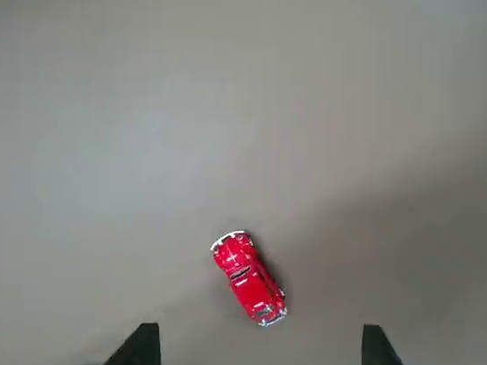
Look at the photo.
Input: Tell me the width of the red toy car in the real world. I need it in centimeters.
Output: 4.3 cm
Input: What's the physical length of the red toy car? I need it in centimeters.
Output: 11.6 cm
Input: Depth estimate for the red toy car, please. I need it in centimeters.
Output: 38.2 cm
